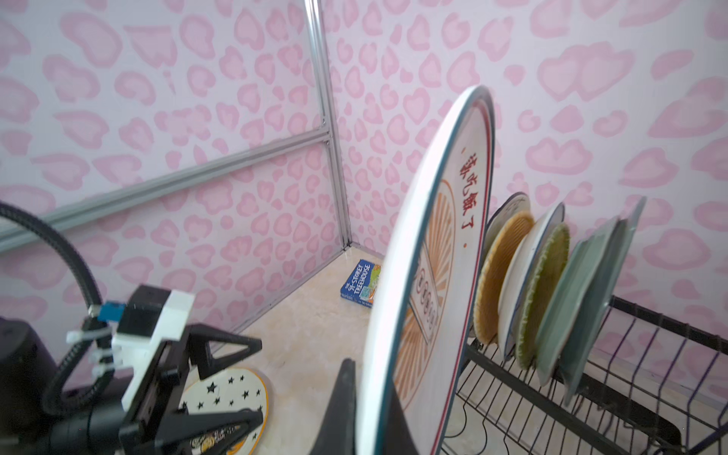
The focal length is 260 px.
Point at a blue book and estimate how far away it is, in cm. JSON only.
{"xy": [360, 286], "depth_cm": 74.0}
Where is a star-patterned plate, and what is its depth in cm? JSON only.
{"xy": [233, 391], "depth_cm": 54.4}
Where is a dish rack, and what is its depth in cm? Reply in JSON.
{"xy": [630, 413], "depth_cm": 41.4}
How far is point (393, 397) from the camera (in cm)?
7.0
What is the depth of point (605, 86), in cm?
40.8
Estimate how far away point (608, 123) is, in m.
0.421
